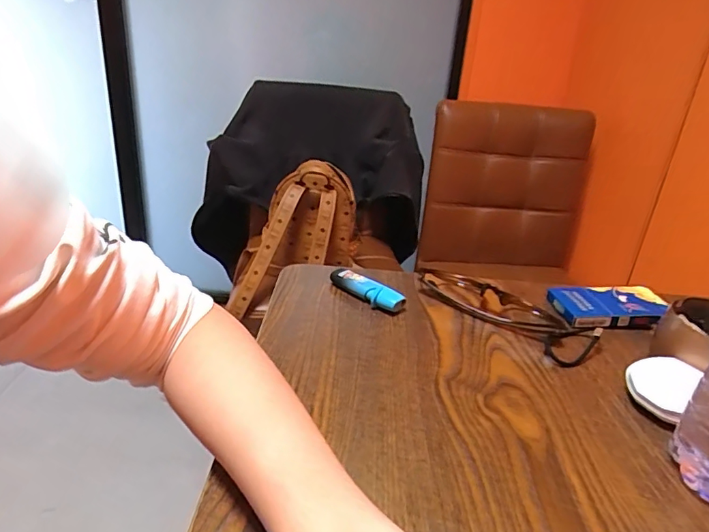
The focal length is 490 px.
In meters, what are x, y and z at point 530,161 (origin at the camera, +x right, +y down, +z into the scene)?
(0.461, -0.274, 1.287)

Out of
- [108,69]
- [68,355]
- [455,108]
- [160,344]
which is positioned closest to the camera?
[68,355]

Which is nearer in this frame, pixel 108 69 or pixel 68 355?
pixel 68 355

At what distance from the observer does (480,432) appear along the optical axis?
1.054 ft

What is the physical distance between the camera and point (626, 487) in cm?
28.9

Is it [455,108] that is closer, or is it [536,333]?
[536,333]

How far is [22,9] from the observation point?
1.500 metres

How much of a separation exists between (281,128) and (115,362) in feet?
3.496

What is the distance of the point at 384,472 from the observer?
0.284m

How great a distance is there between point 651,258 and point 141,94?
5.641 ft

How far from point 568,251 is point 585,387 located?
3.733 ft

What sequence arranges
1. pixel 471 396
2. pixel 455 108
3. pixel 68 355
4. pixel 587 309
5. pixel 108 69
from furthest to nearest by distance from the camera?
1. pixel 108 69
2. pixel 455 108
3. pixel 587 309
4. pixel 471 396
5. pixel 68 355

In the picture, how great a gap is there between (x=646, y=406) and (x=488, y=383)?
0.106 metres

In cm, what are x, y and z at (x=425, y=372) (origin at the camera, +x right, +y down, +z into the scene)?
(5.4, 8.1, 37.3)

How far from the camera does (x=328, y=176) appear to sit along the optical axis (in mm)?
1059

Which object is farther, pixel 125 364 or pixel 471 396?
pixel 471 396

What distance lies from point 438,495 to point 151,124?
173.2 centimetres

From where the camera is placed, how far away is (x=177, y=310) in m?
0.314

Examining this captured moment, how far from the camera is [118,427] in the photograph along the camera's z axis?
1326 millimetres

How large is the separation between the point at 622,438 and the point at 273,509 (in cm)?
24.2

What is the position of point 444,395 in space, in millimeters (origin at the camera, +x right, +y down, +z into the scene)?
(64, 93, 351)

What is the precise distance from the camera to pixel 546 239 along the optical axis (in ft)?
4.544

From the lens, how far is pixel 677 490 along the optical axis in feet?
0.954
